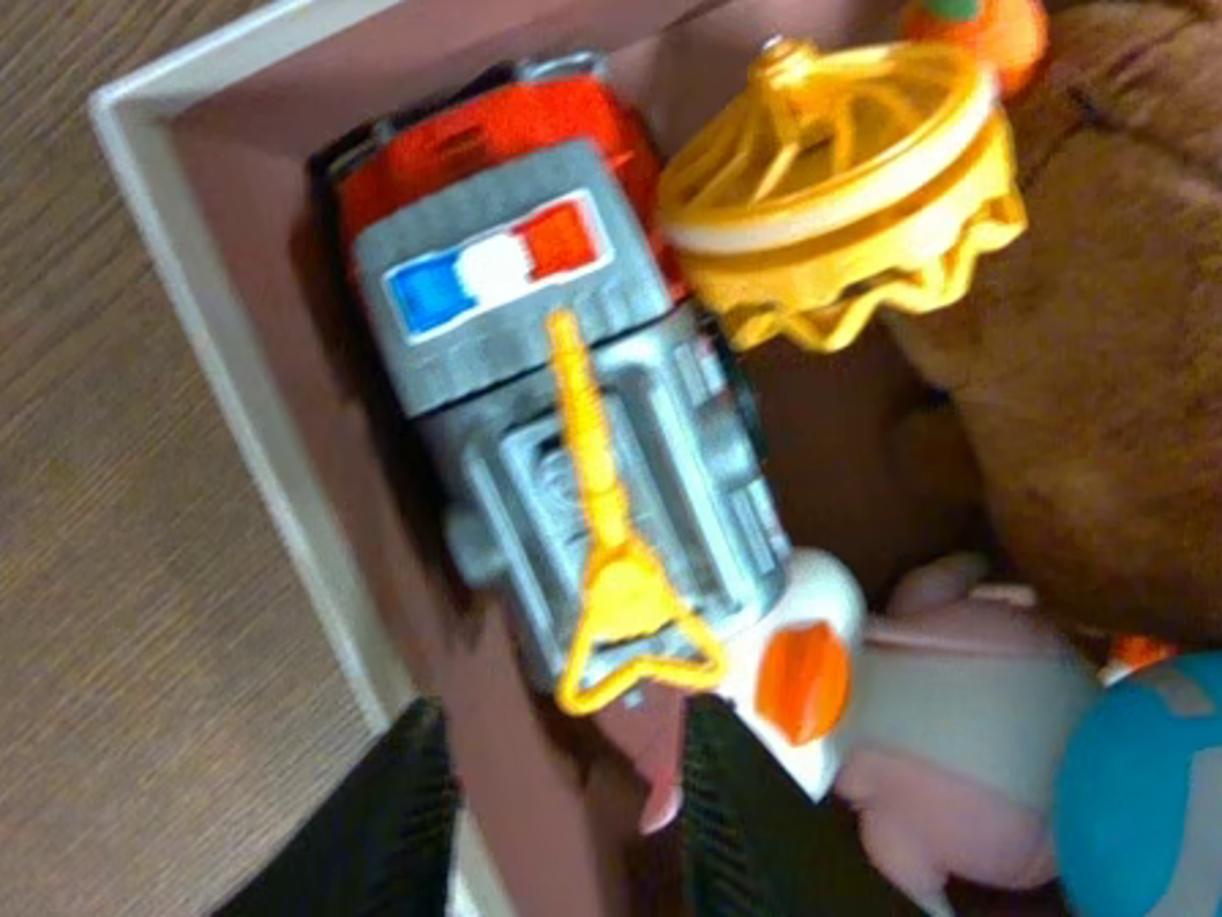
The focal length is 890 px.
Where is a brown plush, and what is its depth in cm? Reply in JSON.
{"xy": [1187, 353], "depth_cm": 11.7}
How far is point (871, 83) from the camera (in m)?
0.125
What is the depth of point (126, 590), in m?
0.211
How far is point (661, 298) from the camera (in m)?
0.125
